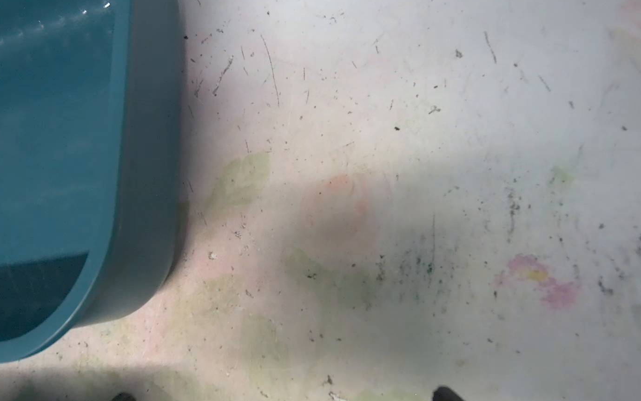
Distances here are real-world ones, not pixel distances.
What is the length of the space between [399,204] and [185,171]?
0.129m

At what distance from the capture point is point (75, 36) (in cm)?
23.4

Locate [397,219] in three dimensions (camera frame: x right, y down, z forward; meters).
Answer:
(0.038, 0.010, 0.168)

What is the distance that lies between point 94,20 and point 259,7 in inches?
5.51

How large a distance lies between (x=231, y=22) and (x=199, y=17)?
2.7 cm

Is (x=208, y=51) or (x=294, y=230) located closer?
(x=294, y=230)

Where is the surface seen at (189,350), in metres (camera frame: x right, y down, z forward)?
(-0.074, 0.079, 0.164)

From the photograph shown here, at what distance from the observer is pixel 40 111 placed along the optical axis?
0.718 feet

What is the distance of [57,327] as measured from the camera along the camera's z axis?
0.100 meters

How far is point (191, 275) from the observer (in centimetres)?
17.4

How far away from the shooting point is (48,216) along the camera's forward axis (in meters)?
0.195

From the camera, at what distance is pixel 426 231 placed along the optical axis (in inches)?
6.50

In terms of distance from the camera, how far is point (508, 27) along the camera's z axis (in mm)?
186

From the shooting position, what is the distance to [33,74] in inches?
9.01

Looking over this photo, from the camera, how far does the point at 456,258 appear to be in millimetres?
160

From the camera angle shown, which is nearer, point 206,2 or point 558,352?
point 558,352

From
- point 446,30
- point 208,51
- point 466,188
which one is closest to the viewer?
point 466,188

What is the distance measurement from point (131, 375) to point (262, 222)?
0.376ft

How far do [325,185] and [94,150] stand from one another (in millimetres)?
167

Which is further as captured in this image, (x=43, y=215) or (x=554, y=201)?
(x=43, y=215)

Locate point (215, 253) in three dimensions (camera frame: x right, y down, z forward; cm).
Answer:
(-6.2, 2.9, 17.6)

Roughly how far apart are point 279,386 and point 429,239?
4.01 inches

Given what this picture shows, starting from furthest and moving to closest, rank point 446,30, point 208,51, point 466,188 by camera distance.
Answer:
point 208,51 > point 446,30 > point 466,188
